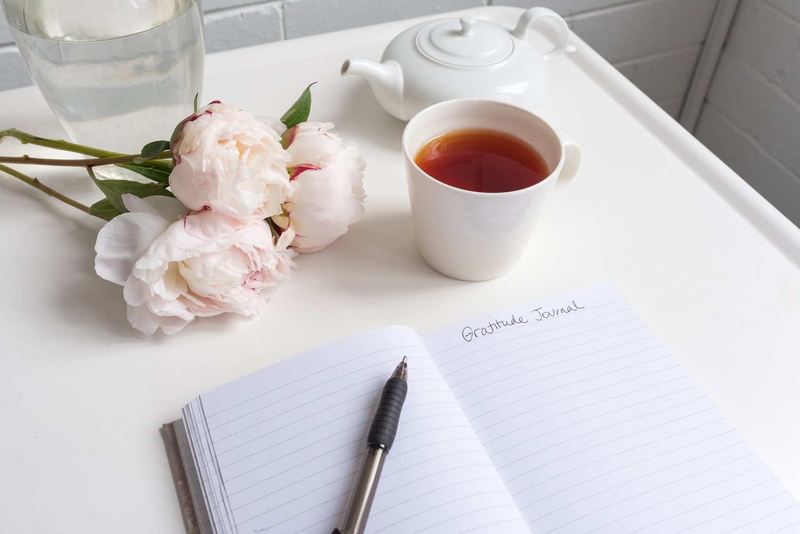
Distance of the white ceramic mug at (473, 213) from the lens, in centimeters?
Roughly 54.6cm.

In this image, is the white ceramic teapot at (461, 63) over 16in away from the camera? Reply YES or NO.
YES.

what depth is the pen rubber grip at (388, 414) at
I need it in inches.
Roughly 19.2in.

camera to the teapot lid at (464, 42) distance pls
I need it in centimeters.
Roughly 67.7cm.

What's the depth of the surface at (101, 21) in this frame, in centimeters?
Roughly 57.3cm.

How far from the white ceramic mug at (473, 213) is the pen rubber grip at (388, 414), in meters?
Roughly 0.133m.

